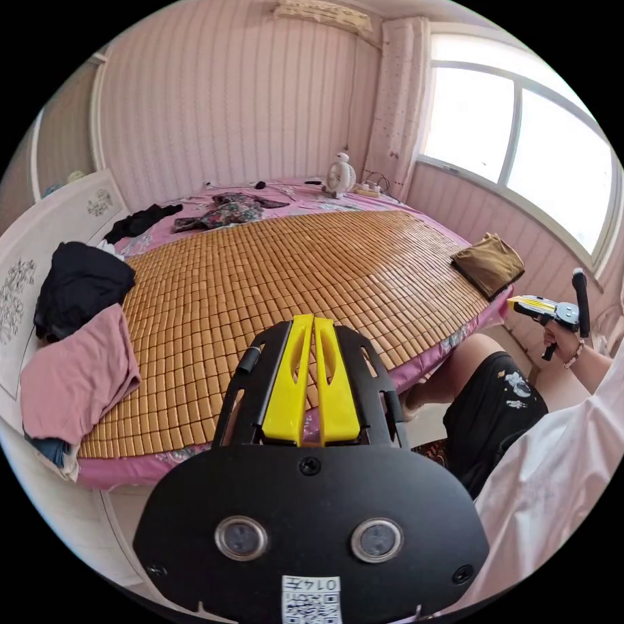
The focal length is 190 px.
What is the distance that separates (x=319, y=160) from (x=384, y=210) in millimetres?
1267

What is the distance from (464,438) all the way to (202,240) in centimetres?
109.2

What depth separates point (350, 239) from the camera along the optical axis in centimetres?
80.2

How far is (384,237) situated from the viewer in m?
0.843

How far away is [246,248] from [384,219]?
818 mm

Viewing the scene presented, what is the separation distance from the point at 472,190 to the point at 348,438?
81.04 inches

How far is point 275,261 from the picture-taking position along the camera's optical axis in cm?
64.9

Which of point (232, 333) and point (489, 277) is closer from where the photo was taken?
point (232, 333)

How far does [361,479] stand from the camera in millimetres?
40

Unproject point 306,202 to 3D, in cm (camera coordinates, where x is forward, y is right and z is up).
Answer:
(114.1, -4.0, 71.2)

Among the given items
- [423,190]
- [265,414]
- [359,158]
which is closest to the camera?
[265,414]

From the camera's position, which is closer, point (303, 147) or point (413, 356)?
point (413, 356)

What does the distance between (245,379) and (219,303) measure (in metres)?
0.476

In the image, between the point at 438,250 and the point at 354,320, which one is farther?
the point at 438,250

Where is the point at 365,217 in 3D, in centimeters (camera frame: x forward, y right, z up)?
(101.5, 31.0, 55.4)

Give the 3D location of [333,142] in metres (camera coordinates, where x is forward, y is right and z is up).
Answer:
(1.674, 0.221, 1.922)

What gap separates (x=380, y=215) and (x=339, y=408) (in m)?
1.254

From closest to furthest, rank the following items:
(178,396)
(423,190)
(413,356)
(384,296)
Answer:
(178,396) → (413,356) → (384,296) → (423,190)

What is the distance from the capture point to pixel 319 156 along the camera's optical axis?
5.753 feet

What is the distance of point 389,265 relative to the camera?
67.1 centimetres

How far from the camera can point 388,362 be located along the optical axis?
39.8cm

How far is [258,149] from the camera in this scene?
1.481 m

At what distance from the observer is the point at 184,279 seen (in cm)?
56.5
